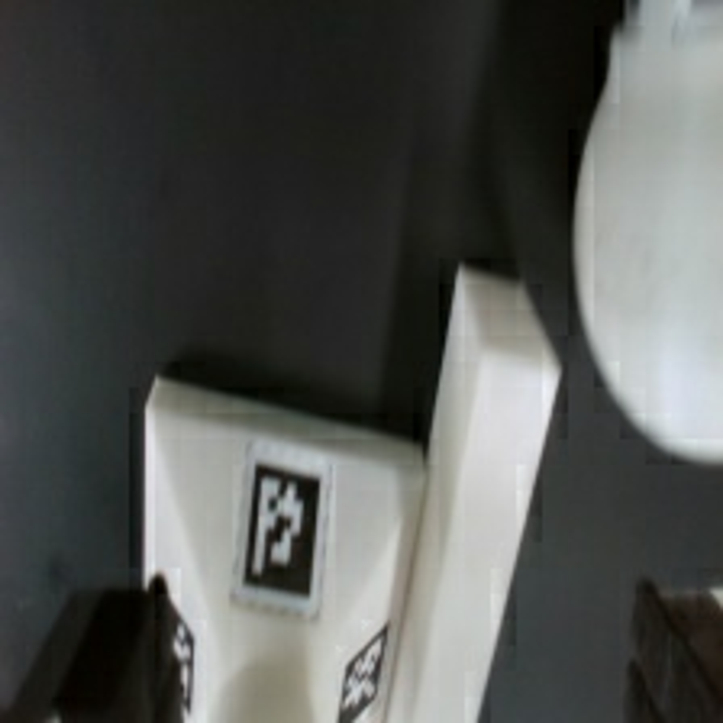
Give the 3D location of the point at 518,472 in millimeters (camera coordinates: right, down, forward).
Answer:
(41, 18, 139)

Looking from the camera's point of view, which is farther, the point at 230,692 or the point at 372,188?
the point at 230,692

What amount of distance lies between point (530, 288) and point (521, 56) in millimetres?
40

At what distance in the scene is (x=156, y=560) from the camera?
0.540 ft

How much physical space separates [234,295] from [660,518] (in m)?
0.157

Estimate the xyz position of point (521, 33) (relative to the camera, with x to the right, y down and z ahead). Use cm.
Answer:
(4.2, -4.9, 13.8)

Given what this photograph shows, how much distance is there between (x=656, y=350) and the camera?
109 millimetres

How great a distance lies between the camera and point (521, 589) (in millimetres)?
193

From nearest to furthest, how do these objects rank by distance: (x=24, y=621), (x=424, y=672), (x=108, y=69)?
(x=108, y=69), (x=424, y=672), (x=24, y=621)

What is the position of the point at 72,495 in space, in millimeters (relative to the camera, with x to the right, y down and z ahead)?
(-98, 26, 171)

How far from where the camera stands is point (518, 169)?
148mm

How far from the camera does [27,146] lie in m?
0.139

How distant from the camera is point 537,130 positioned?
5.72 inches

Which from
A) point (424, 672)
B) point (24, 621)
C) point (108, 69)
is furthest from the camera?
point (24, 621)

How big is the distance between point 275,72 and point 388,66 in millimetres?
31

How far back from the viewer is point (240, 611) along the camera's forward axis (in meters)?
0.168

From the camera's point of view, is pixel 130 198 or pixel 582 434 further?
pixel 582 434

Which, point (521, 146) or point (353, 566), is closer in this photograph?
point (521, 146)

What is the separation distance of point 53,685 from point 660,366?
11.5cm

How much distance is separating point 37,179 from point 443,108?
114 millimetres

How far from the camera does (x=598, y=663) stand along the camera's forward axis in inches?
8.12

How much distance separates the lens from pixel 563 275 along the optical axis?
0.158m

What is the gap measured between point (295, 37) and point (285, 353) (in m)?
0.054
